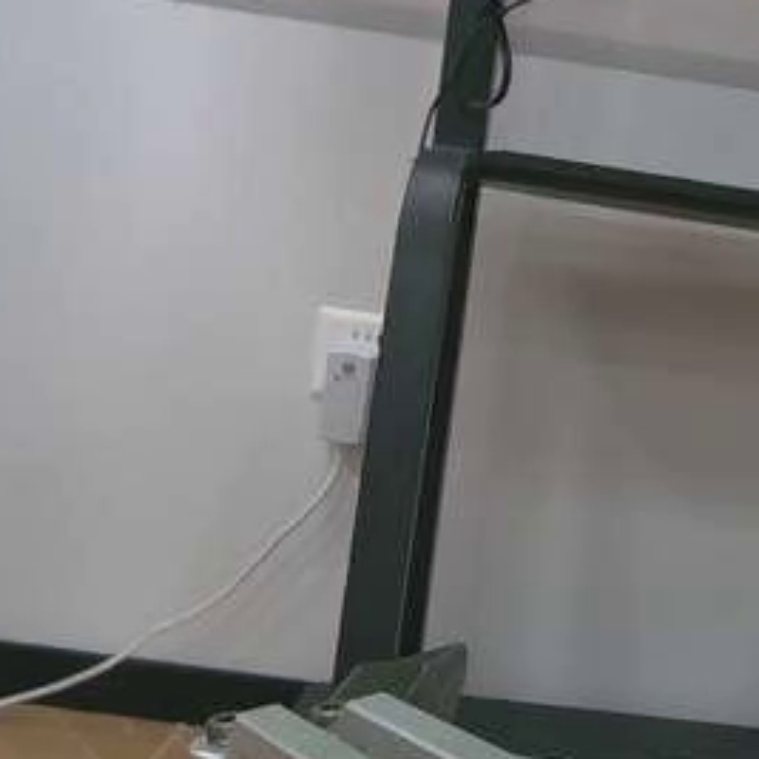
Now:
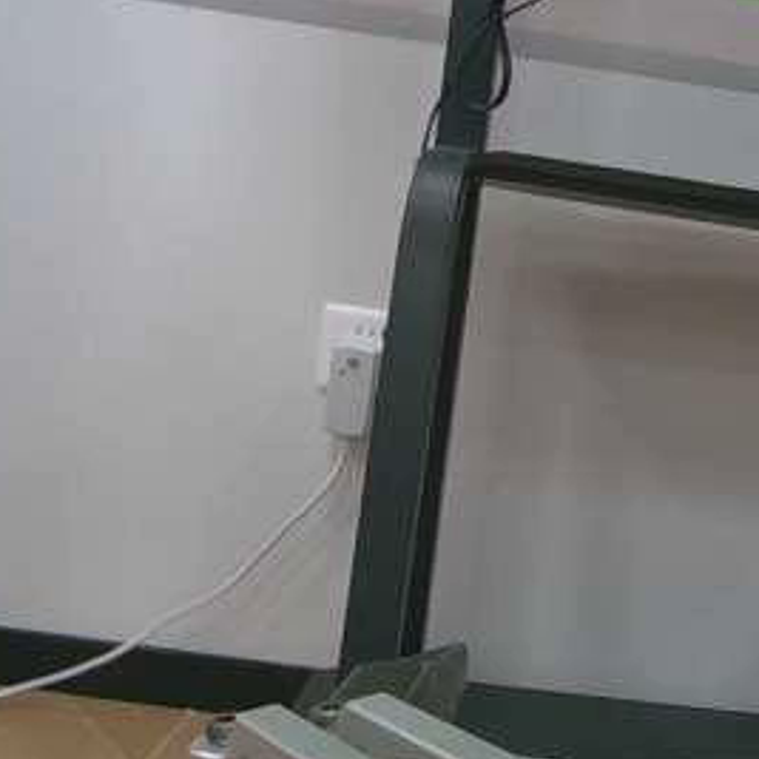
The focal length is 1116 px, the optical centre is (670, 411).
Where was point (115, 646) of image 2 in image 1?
[105, 658]
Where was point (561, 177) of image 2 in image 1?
[563, 178]
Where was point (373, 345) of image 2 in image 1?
[369, 350]
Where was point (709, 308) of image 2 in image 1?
[714, 312]
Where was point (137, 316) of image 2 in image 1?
[127, 320]
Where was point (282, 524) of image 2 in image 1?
[276, 533]
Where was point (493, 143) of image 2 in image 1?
[492, 142]
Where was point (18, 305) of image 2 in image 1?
[5, 309]
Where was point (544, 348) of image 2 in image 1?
[545, 353]
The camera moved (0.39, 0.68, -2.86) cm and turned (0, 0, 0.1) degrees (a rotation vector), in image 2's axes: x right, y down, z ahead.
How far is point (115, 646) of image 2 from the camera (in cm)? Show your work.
Same point in image 1: (105, 658)
Lens distortion: small
With the camera's turn undone = (105, 658) rotated by (0, 0, -0.1) degrees = (105, 659)
Disparity in y = 659 − 646 = 13 px
Pixels from centre = 659 − 411 = 248 px
Depth = (focal length × move down − pixels from centre × move ahead) / disparity = (1116 × 0.68 − 248 × (-2.86)) / 13 = (758.88 − (-709.28)) / 13 = 1468.16 / 13 = 112.9 cm
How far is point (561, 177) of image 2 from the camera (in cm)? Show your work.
Same point in image 1: (563, 178)
Lens distortion: small
With the camera's turn undone = (563, 178) rotated by (0, 0, -0.1) degrees = (563, 178)
Disparity in x = 563 − 561 = 2 px, too small to triangulate
Estimated depth ≈ 76.0 cm
